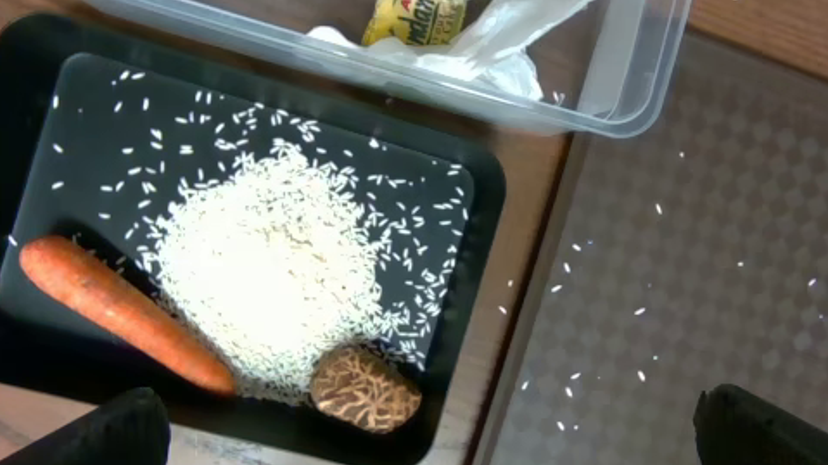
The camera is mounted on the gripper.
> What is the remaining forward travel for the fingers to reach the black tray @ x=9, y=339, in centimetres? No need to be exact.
18 centimetres
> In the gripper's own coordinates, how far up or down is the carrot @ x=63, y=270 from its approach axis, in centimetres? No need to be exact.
8 centimetres down
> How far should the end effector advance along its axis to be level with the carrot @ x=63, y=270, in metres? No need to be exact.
0.18 metres
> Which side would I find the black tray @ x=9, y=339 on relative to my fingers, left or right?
Left
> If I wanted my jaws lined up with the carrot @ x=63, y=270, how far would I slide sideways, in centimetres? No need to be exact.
20 centimetres left
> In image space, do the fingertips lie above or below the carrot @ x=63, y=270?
Below
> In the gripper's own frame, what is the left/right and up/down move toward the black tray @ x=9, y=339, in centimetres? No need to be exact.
24 centimetres left, 13 centimetres down
